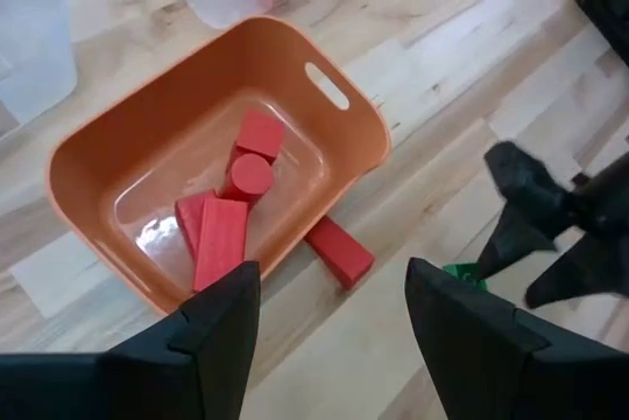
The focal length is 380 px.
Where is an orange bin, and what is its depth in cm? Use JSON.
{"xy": [145, 156], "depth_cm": 29.3}
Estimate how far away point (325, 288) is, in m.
0.323
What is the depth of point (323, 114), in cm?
32.3
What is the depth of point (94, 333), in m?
0.264
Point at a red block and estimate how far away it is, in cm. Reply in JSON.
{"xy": [346, 257], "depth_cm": 31.7}
